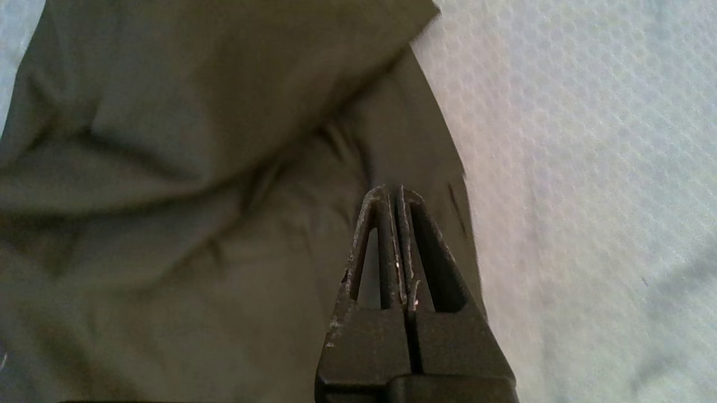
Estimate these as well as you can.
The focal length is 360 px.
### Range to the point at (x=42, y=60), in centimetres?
Its depth is about 13.5 cm.

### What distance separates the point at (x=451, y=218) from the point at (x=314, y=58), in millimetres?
Roughly 90 mm in a straight line.

